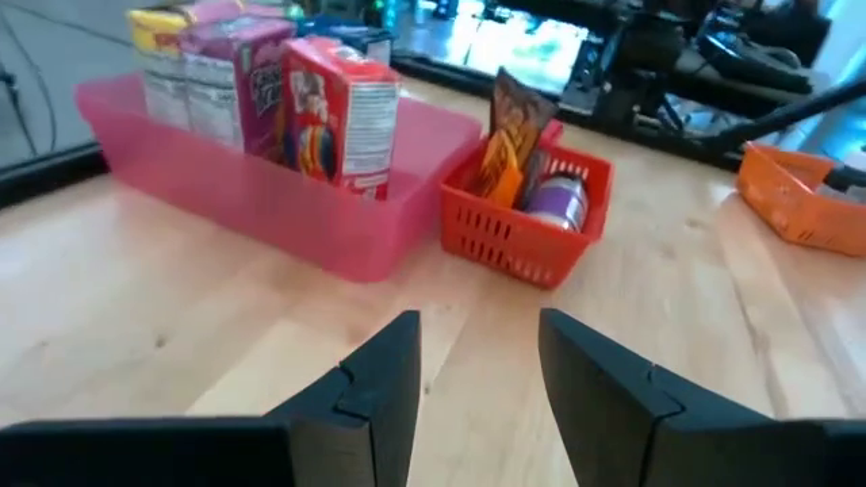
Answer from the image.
Q1. how far left right up down to get on the brown packet at (512, 129)
Give it in millimetres. Reply in plain English.
A1. Move 38 mm to the right and 31 mm up.

Q2. Tell me the sideways offset of the purple jar at (555, 204) relative to the end effector. Give it in millimetres. Reply in plain English.
A2. 76 mm to the right to line up with the purple jar at (555, 204).

Q3. What advance is still needed to bring the fingertips level with the purple jar at (555, 204) in millimetres? Reply in plain English.
A3. I'd say 216 mm.

Q4. The brown packet at (512, 129) — how far ahead of the fingertips along the approach axis in millimetres? Reply in plain English.
A4. 196 mm or so.

